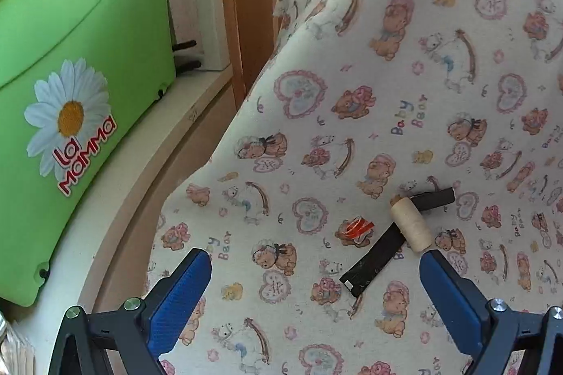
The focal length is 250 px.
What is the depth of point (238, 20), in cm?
44.2
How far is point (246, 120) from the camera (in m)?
0.15
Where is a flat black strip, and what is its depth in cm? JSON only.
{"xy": [375, 259], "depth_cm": 19.6}
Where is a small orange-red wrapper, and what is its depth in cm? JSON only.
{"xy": [355, 227], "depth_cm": 19.9}
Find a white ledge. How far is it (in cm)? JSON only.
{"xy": [125, 167], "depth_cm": 22.0}
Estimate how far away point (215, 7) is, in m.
0.27
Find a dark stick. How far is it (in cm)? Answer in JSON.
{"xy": [436, 198], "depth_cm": 21.7}
